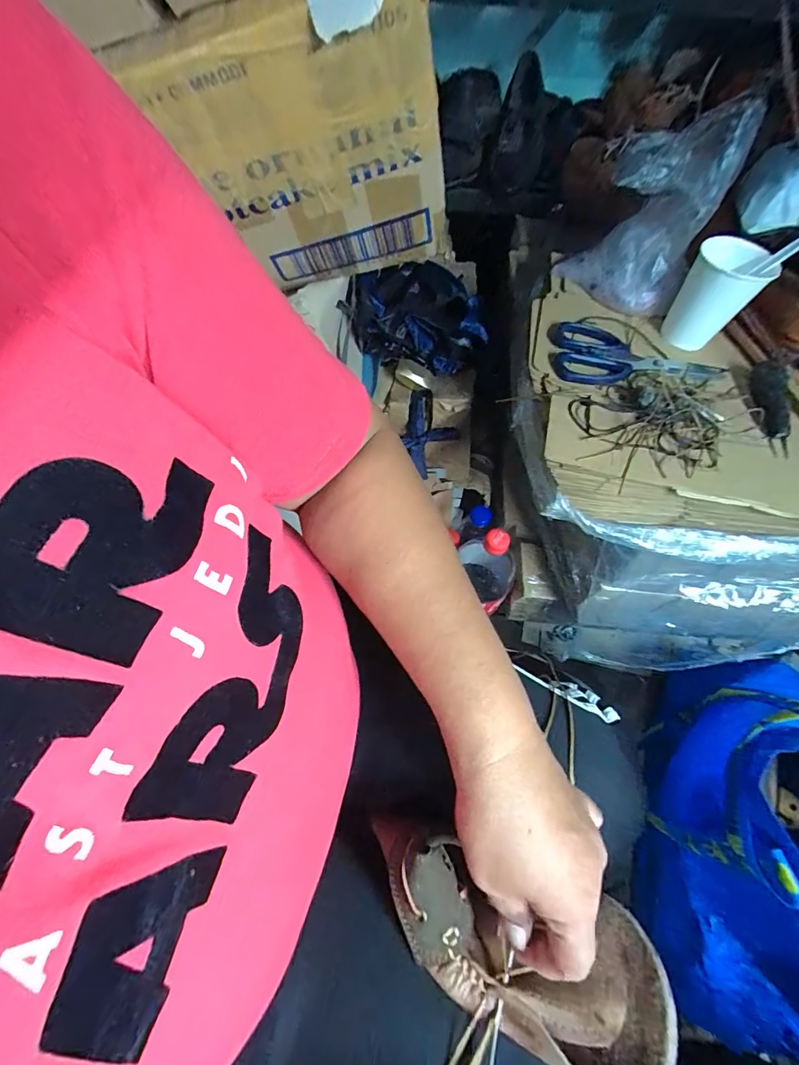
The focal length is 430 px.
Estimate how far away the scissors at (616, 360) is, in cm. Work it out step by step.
Edge pixels: (552, 369), (724, 369)
True span across the view ≈ 17.9 cm
Apparent span = 724 − 552 = 172 px
Depth = focal length × true span / apparent span = 430 × 17.9 / 172 = 44.7 cm
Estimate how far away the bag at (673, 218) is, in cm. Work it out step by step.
Edge pixels: (747, 92), (625, 314)
True span across the view ≈ 26.5 cm
Apparent span = √((747 − 625)² + (314 − 92)²) = 253 px
Depth = focal length × true span / apparent span = 430 × 26.5 / 253 = 45.0 cm
